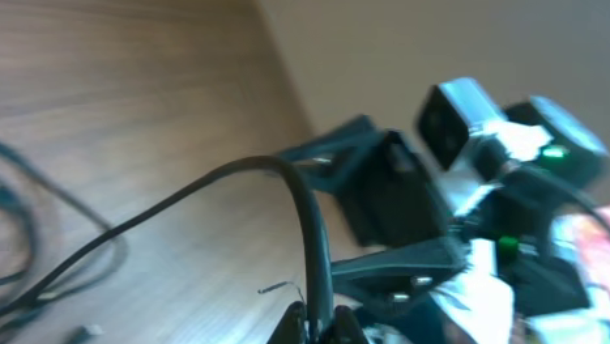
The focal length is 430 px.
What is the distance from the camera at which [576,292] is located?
0.312 m

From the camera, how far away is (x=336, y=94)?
3.190ft

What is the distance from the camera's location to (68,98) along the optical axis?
0.522 metres

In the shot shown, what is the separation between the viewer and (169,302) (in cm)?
55.2

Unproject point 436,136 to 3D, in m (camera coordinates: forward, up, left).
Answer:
(0.248, 0.021, -0.078)

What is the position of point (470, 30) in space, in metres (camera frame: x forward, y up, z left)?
(0.817, 0.277, -0.326)

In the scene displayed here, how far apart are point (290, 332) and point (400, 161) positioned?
0.212m

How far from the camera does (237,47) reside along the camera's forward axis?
854mm

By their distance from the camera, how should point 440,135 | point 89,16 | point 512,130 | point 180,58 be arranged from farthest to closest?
point 180,58, point 89,16, point 440,135, point 512,130

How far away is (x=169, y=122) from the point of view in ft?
2.118

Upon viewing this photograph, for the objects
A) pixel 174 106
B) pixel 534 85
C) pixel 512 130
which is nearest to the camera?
pixel 512 130

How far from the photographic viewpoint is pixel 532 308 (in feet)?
1.057

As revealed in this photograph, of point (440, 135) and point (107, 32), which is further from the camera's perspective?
point (107, 32)

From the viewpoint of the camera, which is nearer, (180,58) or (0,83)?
(0,83)

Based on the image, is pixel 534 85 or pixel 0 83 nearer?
pixel 0 83

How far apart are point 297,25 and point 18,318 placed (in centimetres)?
76.4

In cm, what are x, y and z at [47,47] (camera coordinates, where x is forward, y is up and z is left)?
(52.0, 15.0, 31.0)

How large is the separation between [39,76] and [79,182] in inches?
5.17

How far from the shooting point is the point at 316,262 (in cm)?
10.2

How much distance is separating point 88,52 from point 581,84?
82.8cm

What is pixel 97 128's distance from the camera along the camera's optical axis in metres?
0.543

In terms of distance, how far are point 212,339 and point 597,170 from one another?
507mm
